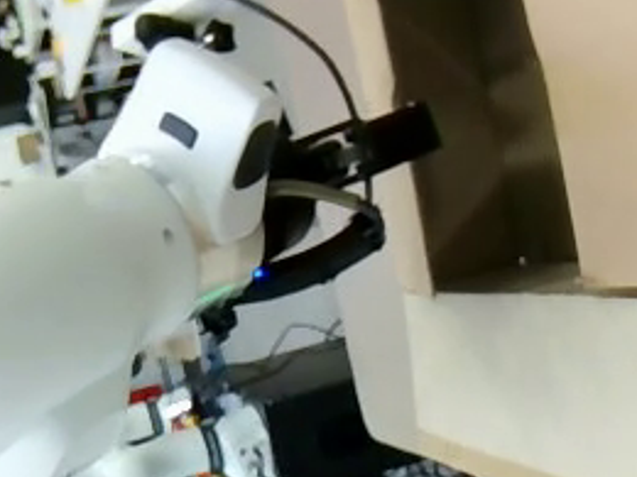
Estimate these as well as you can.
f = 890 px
- Where along the depth axis is the spot at pixel column 258, row 243, counting from the camera? Report lengths in mm. Reply in plain English.
- Along the camera's viewing axis, the spot at pixel column 258, row 243 is 417 millimetres out.
- Could you estimate how far the spot at pixel column 496, row 218 is from the camera? Report lengths in mm. Reply in plain English.
- The camera sees the spot at pixel column 496, row 218 at a depth of 674 millimetres.
- How far apart are the spot at pixel column 496, row 218 and the spot at pixel column 246, row 201 in real space, point to point? Report lengths in mm. Reply in plain English.
- Between the spot at pixel column 496, row 218 and the spot at pixel column 246, row 201, the distance is 324 millimetres.
